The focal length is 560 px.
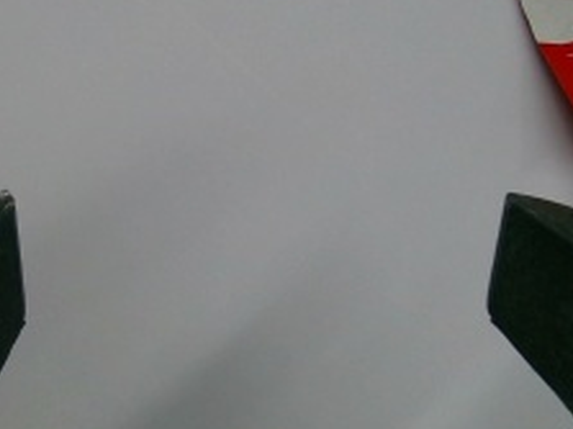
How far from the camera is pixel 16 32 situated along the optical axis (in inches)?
9.27

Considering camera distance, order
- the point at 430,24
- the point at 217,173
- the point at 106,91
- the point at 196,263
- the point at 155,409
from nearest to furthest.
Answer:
1. the point at 155,409
2. the point at 196,263
3. the point at 217,173
4. the point at 106,91
5. the point at 430,24

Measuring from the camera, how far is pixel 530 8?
251mm

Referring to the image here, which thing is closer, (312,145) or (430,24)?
(312,145)

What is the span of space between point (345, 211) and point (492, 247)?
45 millimetres

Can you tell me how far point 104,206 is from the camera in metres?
0.183

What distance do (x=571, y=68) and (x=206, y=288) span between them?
156mm

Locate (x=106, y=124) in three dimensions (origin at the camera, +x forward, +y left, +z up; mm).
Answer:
(205, 69, 34)

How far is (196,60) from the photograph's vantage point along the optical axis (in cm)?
22.8

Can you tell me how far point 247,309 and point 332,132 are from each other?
0.077 metres

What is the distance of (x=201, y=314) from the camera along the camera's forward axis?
16.3 cm

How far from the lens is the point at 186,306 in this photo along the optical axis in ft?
0.537

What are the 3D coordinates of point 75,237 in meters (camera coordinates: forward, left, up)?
(0.175, 0.069, -0.008)

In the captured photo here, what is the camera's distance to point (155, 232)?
0.178 metres

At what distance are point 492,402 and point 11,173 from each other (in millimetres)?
167

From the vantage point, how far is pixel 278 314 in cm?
16.4

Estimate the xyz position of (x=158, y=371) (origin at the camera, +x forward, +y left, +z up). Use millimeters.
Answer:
(152, 36, -43)

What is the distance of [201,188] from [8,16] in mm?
142

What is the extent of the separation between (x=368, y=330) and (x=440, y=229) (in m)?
0.043

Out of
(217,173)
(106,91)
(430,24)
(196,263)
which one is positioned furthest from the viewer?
(430,24)

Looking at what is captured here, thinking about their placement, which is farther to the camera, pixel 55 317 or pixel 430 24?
pixel 430 24

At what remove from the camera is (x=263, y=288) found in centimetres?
16.9

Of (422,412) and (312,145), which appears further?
(312,145)
